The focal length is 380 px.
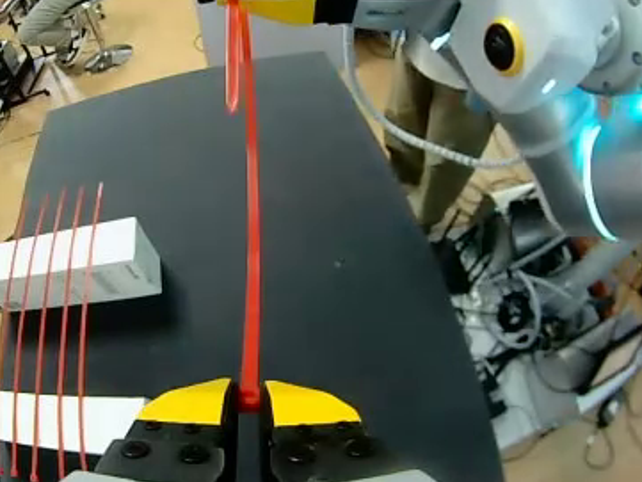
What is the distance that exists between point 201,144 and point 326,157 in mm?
228

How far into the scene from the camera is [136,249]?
411 mm

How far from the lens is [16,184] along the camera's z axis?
154.4cm

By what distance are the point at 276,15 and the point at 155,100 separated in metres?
0.682

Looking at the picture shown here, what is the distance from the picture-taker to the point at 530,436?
3.400ft

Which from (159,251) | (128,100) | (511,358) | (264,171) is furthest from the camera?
(511,358)

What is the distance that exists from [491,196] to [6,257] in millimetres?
1292

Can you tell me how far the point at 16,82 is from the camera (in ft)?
6.250

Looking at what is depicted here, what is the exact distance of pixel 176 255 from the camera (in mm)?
528

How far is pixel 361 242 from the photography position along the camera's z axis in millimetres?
558

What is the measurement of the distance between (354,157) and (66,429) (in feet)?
1.925

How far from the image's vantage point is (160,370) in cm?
43.9

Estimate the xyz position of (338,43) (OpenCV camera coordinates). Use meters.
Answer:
(0.131, -1.060, 1.847)

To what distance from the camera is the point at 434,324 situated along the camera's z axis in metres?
0.499

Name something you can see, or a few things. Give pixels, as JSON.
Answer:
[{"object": "tape", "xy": [249, 191]}]

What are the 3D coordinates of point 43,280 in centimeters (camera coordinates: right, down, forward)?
(-34.8, 5.6, 38.3)

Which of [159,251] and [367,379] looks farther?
[159,251]

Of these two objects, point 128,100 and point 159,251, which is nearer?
point 159,251
